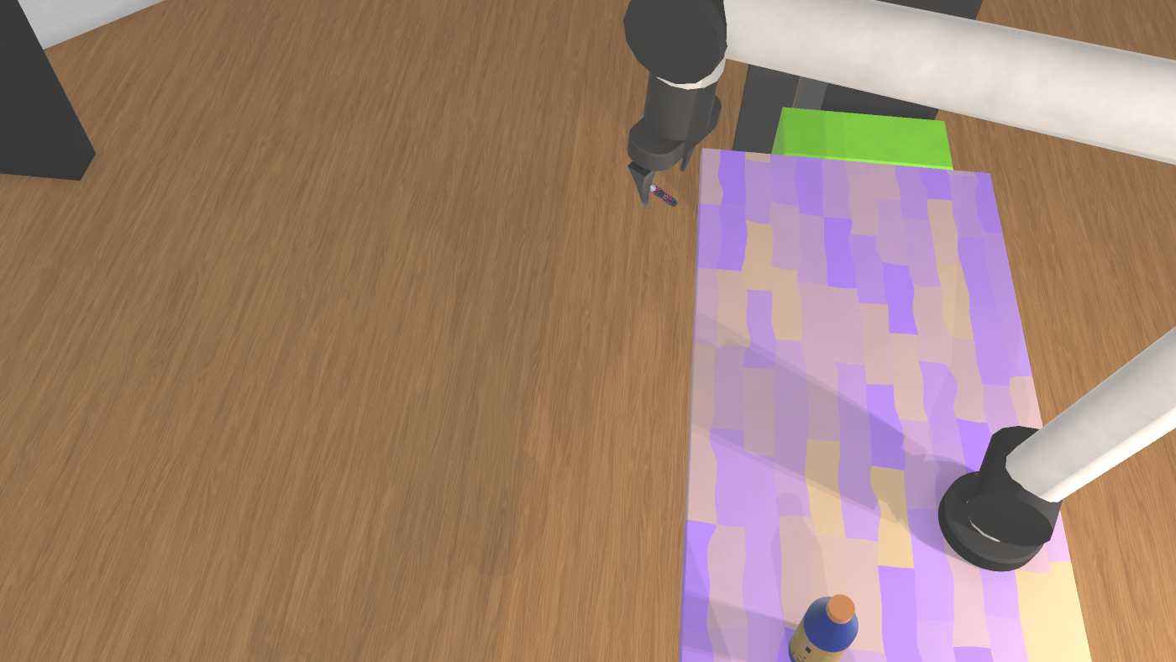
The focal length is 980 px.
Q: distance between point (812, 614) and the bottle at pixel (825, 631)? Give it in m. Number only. 0.025
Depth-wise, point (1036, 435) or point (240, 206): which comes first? point (1036, 435)
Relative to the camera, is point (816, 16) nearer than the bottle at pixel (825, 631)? yes
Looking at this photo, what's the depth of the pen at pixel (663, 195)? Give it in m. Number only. 1.190
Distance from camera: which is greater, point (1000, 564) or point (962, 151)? point (962, 151)
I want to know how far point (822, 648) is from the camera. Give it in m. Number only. 1.138
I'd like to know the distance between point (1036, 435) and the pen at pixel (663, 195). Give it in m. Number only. 0.534
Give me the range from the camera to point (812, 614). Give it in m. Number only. 1.142
